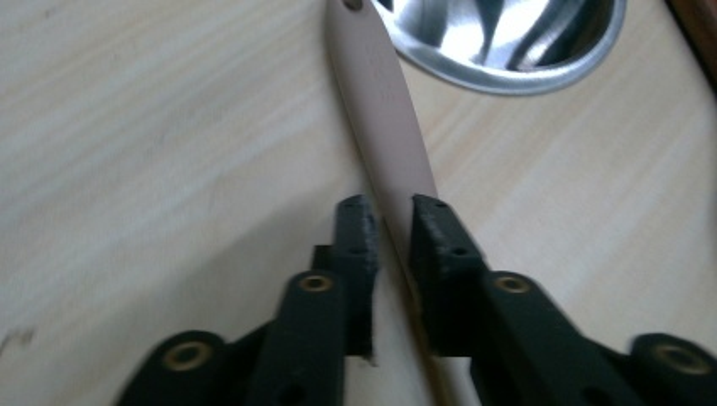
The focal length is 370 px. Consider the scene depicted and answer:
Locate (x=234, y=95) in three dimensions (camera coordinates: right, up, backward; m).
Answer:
(-0.044, 0.038, -0.130)

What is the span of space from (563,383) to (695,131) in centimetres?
18.6

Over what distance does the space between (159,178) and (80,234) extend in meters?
0.028

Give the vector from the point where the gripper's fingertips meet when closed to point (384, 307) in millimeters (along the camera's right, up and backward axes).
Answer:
(-1, -28, -11)

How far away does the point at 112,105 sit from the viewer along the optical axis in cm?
12.1

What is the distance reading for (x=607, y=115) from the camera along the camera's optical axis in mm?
161

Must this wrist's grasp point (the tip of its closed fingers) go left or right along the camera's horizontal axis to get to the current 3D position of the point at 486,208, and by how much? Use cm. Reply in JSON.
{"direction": "right", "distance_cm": 3.9}

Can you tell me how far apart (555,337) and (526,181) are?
0.101m

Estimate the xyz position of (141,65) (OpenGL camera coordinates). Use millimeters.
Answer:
(-75, 48, -126)

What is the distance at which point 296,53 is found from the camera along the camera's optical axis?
13.8 cm

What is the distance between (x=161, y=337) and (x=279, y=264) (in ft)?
0.133

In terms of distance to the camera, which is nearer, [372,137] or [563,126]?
[372,137]

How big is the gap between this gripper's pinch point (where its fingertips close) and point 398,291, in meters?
0.024

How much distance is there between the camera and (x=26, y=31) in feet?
0.396

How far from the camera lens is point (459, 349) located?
0.264 feet

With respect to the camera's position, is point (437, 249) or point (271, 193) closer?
point (437, 249)

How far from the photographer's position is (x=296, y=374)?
50 mm

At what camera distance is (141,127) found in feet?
0.397

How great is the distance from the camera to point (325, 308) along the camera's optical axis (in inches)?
2.52

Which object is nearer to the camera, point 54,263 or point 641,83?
point 54,263

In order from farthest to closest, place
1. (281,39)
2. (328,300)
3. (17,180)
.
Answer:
(281,39), (17,180), (328,300)

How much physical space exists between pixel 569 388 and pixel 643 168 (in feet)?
0.502

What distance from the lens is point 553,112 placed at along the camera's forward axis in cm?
15.5

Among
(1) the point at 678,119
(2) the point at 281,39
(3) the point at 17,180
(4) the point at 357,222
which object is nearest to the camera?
(4) the point at 357,222

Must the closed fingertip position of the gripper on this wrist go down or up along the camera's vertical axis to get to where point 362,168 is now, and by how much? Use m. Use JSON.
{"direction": "up", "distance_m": 0.020}

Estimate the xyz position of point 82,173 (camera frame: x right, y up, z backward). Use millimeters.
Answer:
(-87, 9, -114)

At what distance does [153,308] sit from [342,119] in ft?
0.290
